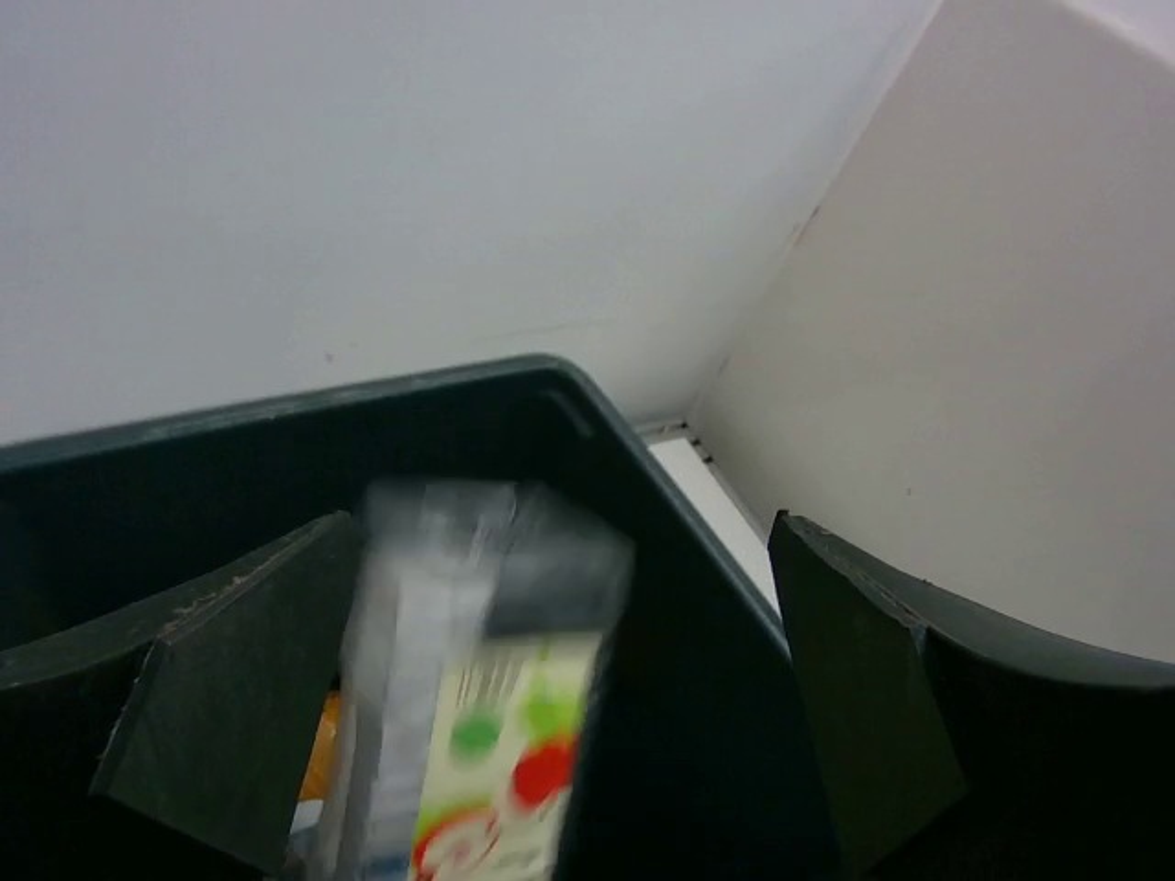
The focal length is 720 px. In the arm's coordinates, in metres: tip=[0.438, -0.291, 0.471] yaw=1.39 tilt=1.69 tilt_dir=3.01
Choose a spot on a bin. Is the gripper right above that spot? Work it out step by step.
Bin: at (707, 735)
Where the gripper would land: (462, 723)
Error right in the image ≈ 0.133 m
Error up in the image ≈ 0.059 m
Image right, in the arm's axes = (cos(yaw), sin(yaw)) = (cos(1.39), sin(1.39)) = (0.180, 0.984)
Image up, in the arm's axes = (-sin(yaw), cos(yaw)) = (-0.984, 0.180)
Move = error right × image right + error up × image up = 0.133 × (0.180, 0.984) + 0.059 × (-0.984, 0.180) = (-0.034, 0.141) m
Goal = tip + move = (0.438, -0.291) + (-0.034, 0.141) = (0.404, -0.150) m
Distance to move = √((-0.034)² + 0.141²) = 0.145 m
Lined up (within 0.02 m)? 0.145 ≥ 0.02, so no
